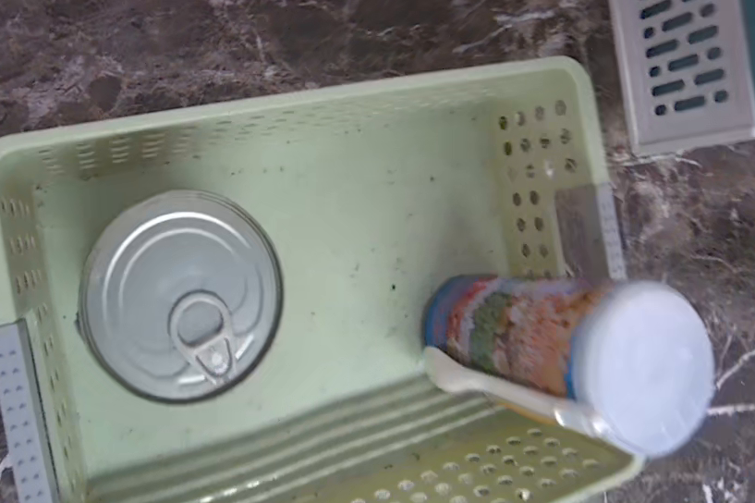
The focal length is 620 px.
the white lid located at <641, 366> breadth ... 6.4 cm
